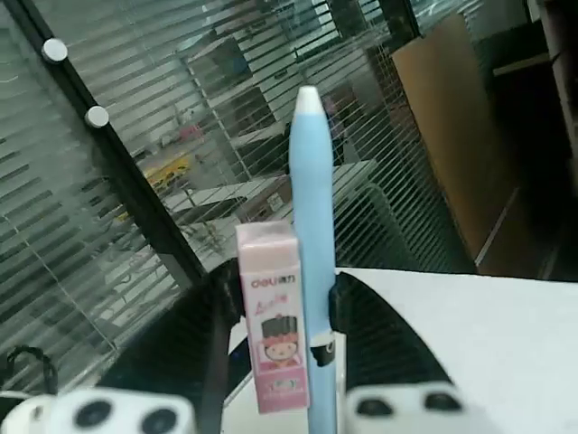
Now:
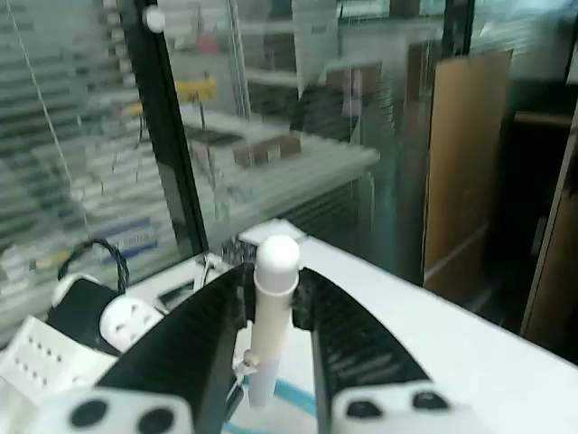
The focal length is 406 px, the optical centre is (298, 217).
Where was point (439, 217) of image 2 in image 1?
[462, 201]
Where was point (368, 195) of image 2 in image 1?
[381, 206]
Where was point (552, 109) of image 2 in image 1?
[529, 56]
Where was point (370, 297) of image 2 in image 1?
[410, 305]
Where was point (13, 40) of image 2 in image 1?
out of view
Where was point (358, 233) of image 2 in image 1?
[386, 247]
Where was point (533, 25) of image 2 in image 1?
out of view
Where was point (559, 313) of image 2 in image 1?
out of view
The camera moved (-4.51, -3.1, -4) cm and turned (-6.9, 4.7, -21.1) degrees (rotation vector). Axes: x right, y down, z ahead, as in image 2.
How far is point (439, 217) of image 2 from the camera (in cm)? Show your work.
Same point in image 1: (462, 201)
Lens distortion: small
With the camera's turn undone = (462, 201) rotated by (6.9, -4.7, 21.1) degrees = (429, 207)
Shift in x = 429 - 439 = -10 px
Pixels from centre = 429 - 298 = 131 px
Depth = (focal length * move right - pixels from centre * move ahead) / shift = (406 * (-4.51) - 131 * (-4)) / (-10) = (-1831.06 - (-524)) / (-10) = -1307.06 / (-10) = 130.7 cm
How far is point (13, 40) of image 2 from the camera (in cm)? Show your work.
Same point in image 1: out of view, so can't triangulate
Estimated depth: about 53.0 cm
